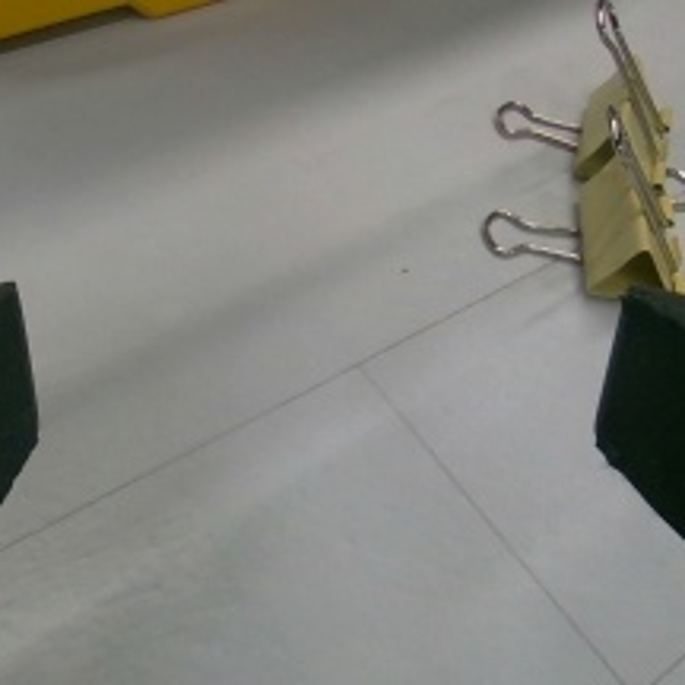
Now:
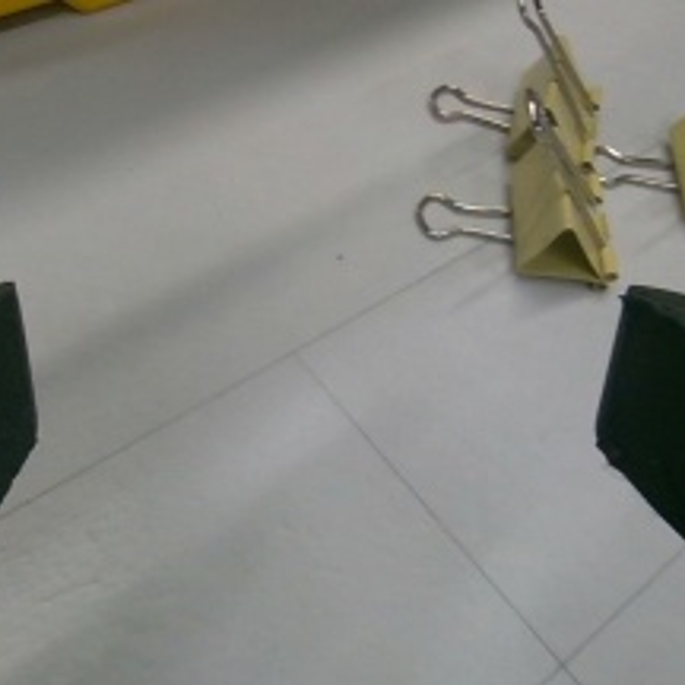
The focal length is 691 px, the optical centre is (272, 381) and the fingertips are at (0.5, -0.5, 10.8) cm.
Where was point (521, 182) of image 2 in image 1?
[591, 201]
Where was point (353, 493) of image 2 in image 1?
[419, 510]
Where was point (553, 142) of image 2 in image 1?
[631, 161]
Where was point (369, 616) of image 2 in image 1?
[435, 637]
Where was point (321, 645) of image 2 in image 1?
[385, 664]
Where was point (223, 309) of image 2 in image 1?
[287, 318]
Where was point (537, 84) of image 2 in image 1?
[611, 102]
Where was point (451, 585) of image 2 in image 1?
[520, 608]
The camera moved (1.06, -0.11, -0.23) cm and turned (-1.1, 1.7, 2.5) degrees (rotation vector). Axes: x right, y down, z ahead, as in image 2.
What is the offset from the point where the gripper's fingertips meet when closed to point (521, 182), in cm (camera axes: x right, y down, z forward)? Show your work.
Match in image 1: (591, 201)
Lens distortion: small
Corrected for the turn = (591, 201) rotated by (1.1, -1.7, -2.5) degrees = (560, 176)
Shift in x = 560 - 521 = 39 px
Pixels from centre = 560 - 272 = 288 px
Depth = (focal length × move right - pixels from centre × move ahead) / shift = (691 × 1.06 - 288 × (-0.23)) / 39 = (732.46 - (-66.24)) / 39 = 798.7 / 39 = 20.5 cm
Right of the camera = (x - centre x) × depth / focal length = (521 - 272) × 20.5 / 691 = 7.4 cm
Down from the camera = (y - centre y) × depth / focal length = (182 - 381) × 20.5 / 691 = -5.9 cm
Offset = (right, down, depth) - fingertips = (7.4, -5.9, 20.5) - (0.5, -0.5, 10.8) = (6.9, -5.4, 9.7) cm
Between the fingers? no
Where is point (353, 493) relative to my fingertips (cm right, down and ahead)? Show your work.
Match in image 1: (419, 510)
Lens distortion: small
Corrected for the turn = (419, 510) rotated by (1.1, -1.7, -2.5) degrees = (402, 490)
Shift in x = 402 - 353 = 49 px
Pixels from centre = 402 - 272 = 130 px
Depth = (focal length × move right - pixels from centre × move ahead) / shift = (691 × 1.06 - 130 × (-0.23)) / 49 = (732.46 - (-29.9)) / 49 = 762.36 / 49 = 15.6 cm
Right of the camera = (x - centre x) × depth / focal length = (353 - 272) × 15.6 / 691 = 1.8 cm
Down from the camera = (y - centre y) × depth / focal length = (493 - 381) × 15.6 / 691 = 2.5 cm
Offset = (right, down, depth) - fingertips = (1.8, 2.5, 15.6) - (0.5, -0.5, 10.8) = (1.3, 3.0, 4.8) cm
Between the fingers? no
